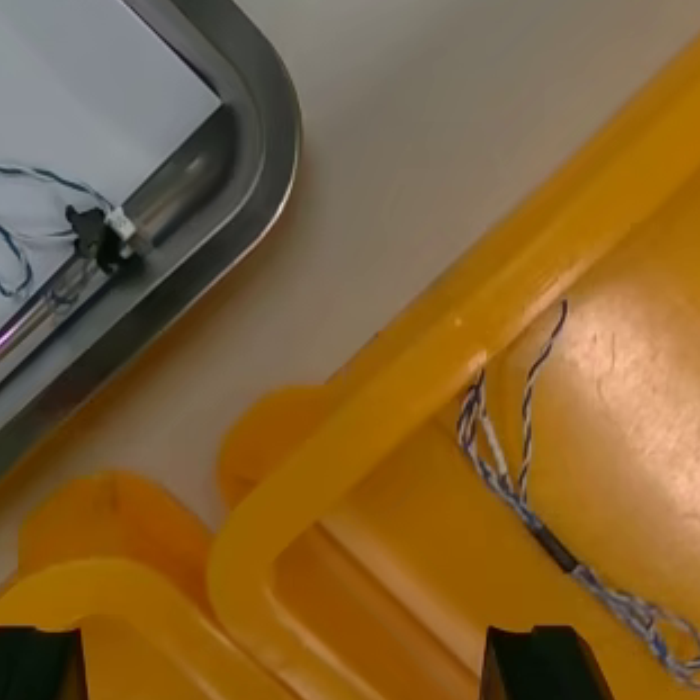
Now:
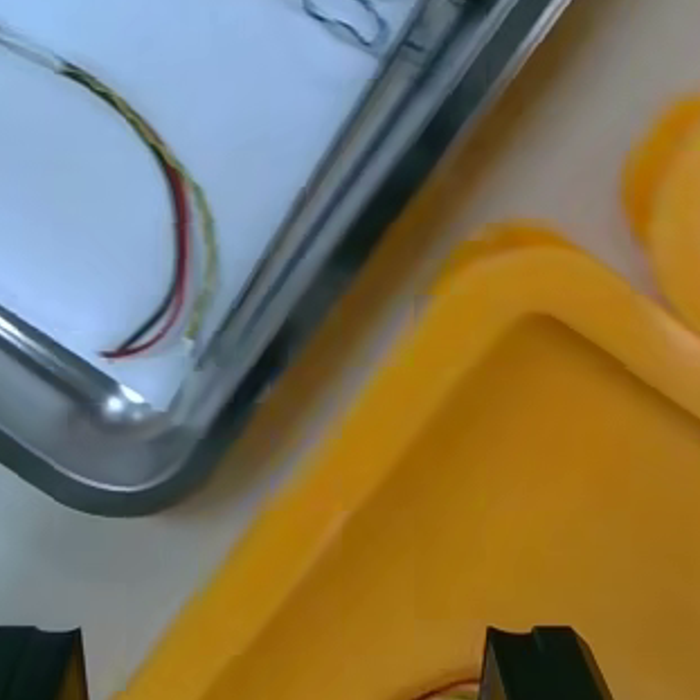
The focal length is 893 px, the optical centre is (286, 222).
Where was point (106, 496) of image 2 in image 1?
out of view
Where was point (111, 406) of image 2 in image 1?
out of view
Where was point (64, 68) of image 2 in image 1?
out of view
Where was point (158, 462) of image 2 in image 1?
out of view
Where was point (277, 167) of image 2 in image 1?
out of view
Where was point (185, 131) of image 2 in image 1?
out of view
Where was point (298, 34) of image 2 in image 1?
out of view
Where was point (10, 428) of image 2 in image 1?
out of view
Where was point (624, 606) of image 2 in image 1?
out of view
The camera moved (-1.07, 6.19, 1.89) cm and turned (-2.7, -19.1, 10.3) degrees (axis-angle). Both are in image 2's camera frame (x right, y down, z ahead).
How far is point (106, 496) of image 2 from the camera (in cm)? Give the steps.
Same point in image 1: out of view, so can't triangulate
Depth ≈ 25.9 cm
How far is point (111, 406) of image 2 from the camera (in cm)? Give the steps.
Same point in image 1: out of view, so can't triangulate
Depth ≈ 28.1 cm
